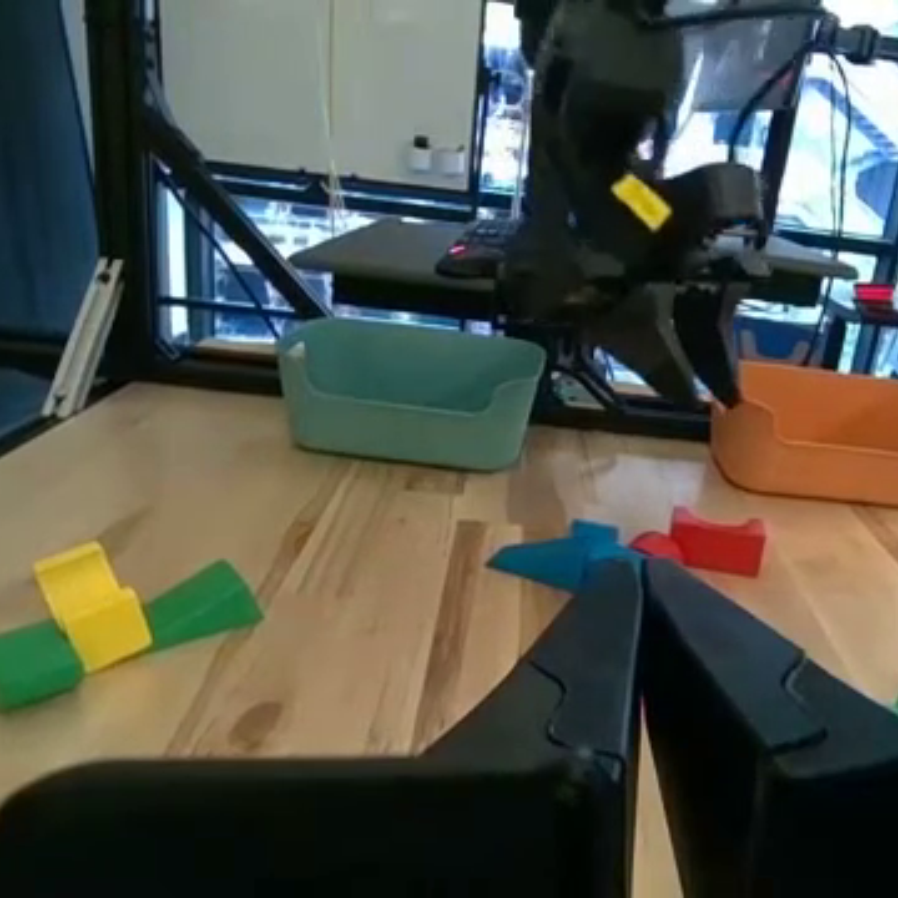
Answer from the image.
**If this picture were projected onto a screen, which side would the red block at (722, 547) be on for the audience in front: left or right?**
Right.

**From the wrist camera's view, which side of the red block at (722, 547) faces toward the gripper: left or right?**
Left.

